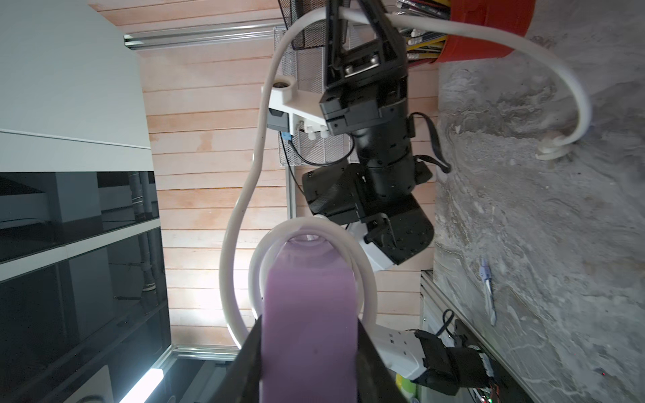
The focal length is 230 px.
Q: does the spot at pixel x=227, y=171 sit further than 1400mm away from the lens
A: No
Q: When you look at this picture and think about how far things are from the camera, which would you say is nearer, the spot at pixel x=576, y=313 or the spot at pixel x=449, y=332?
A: The spot at pixel x=576, y=313
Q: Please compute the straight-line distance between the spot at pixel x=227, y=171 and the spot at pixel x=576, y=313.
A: 804mm
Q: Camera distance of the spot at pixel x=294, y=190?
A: 733mm
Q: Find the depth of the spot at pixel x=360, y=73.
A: 177mm
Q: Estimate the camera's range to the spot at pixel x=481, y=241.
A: 447mm
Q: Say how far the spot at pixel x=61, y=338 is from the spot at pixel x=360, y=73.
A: 2834mm
